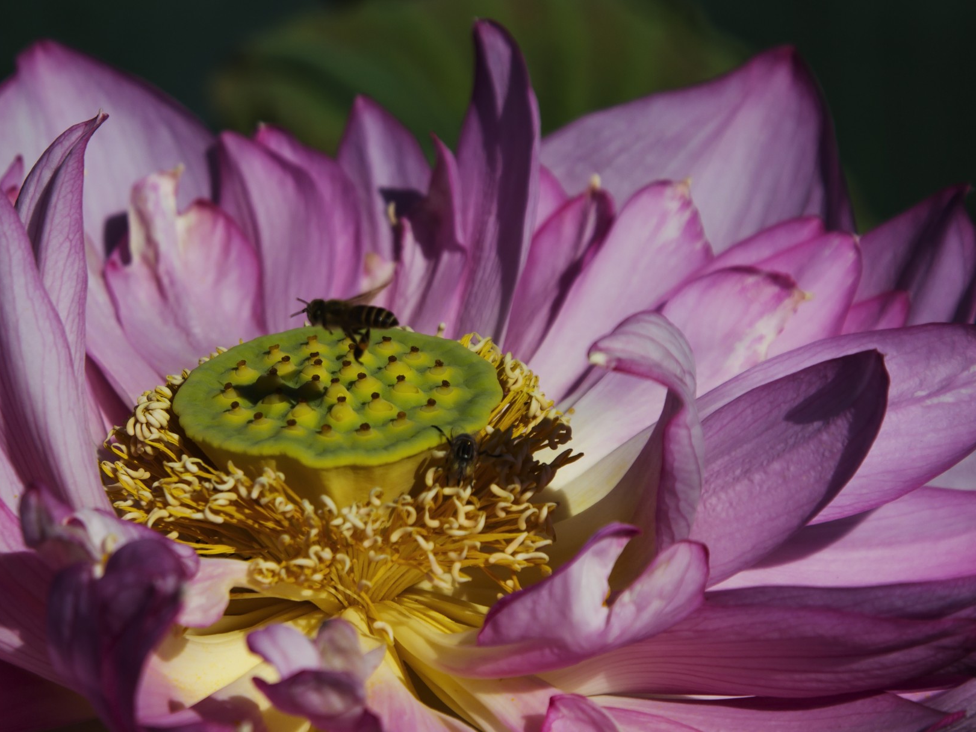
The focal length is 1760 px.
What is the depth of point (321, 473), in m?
0.18
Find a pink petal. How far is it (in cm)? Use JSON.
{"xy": [8, 332], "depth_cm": 17.3}
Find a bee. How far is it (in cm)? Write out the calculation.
Location: (350, 316)
Endpoints: (291, 315), (397, 322)
Size in pixels = sqrt((397 - 291)**2 + (322 - 315)**2) = 106 px
True size ~ 1.2 cm
Depth = focal length * true size / size in pixels = 1760 * 1.2 / 106 = 19.9 cm
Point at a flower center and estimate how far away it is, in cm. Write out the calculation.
Location: (347, 463)
Endpoints: (105, 463), (572, 460)
Size in pixels = sqrt((572 - 105)**2 + (463 - 460)**2) = 467 px
True size ~ 5.1 cm
Depth = focal length * true size / size in pixels = 1760 * 5.1 / 467 = 19.2 cm
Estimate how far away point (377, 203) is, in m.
0.24
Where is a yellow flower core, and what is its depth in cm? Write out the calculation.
Location: (357, 529)
Endpoints: (115, 504), (552, 504)
Size in pixels = 552 - 115 = 437 px
True size ~ 4.7 cm
Depth = focal length * true size / size in pixels = 1760 * 4.7 / 437 = 18.9 cm
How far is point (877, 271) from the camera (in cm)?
21.9
